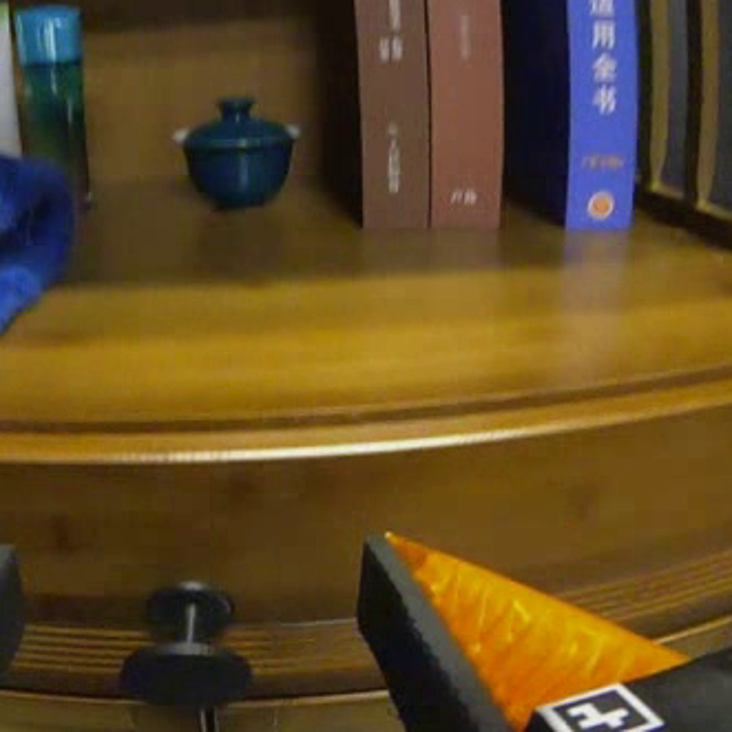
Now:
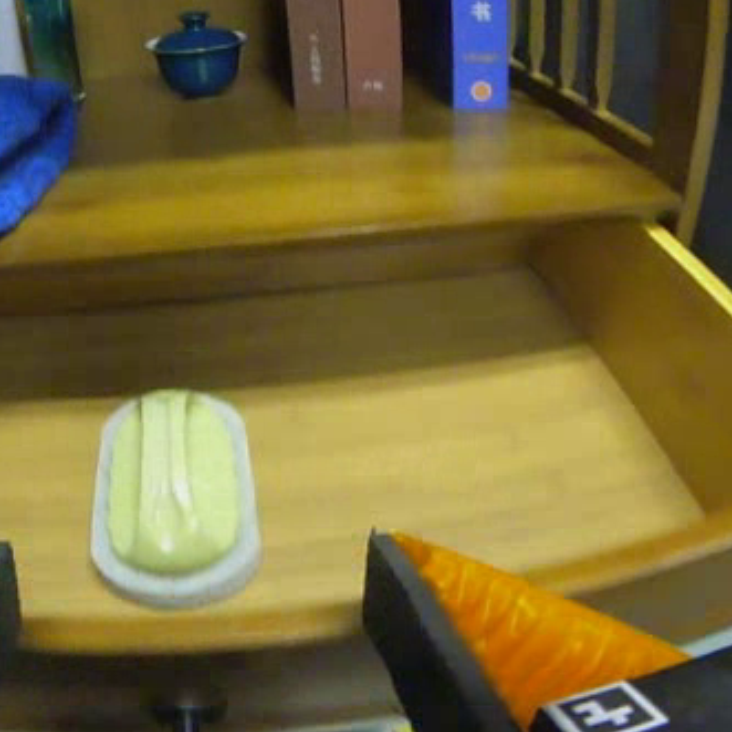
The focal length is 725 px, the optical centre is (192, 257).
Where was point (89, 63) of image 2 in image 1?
[103, 157]
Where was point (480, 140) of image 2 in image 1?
[605, 268]
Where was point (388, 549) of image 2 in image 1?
on the gripper
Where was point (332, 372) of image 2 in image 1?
hidden
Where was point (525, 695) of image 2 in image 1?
on the gripper
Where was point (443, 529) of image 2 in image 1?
out of view
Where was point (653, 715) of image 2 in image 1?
on the gripper
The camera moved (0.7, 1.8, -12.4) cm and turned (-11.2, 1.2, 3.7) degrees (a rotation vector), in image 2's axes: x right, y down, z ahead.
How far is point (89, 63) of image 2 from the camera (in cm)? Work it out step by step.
Same point in image 1: (103, 157)
Lens distortion: too large to triangulate
Depth ~ 62.8 cm
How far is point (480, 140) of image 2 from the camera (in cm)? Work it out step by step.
Same point in image 1: (605, 268)
Lens distortion: too large to triangulate
Depth ~ 40.6 cm
